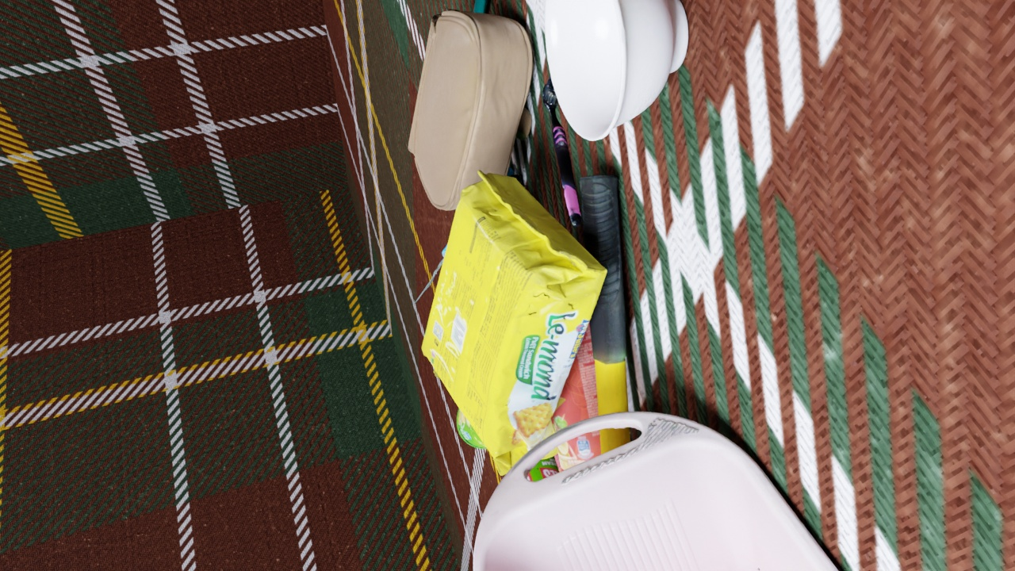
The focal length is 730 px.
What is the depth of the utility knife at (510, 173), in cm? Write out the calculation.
Opposite edges: (517, 172), (415, 300)
Physical size parallel to the image plane ≈ 18.4 cm
Apparent size = sqrt((517 - 415)^2 + (300 - 172)^2) = 164 px
Distance from the camera = focal length * physical size / apparent size = 730 * 18.4 / 164 = 81.9 cm
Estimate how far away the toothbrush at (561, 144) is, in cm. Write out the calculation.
Opposite edges: (546, 81), (578, 227)
Physical size parallel to the image plane ≈ 12.8 cm
Apparent size = sqrt((578 - 546)^2 + (227 - 81)^2) = 149 px
Distance from the camera = focal length * physical size / apparent size = 730 * 12.8 / 149 = 62.7 cm
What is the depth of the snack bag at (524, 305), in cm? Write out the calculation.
Opposite edges: (480, 174), (505, 473)
Physical size parallel to the image plane ≈ 26.8 cm
Apparent size = sqrt((505 - 480)^2 + (473 - 174)^2) = 300 px
Distance from the camera = focal length * physical size / apparent size = 730 * 26.8 / 300 = 65.2 cm
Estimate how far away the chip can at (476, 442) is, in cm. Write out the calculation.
Opposite edges: (455, 420), (555, 431)
Physical size parallel to the image plane ≈ 11.4 cm
Apparent size = sqrt((555 - 455)^2 + (431 - 420)^2) = 101 px
Distance from the camera = focal length * physical size / apparent size = 730 * 11.4 / 101 = 82.4 cm
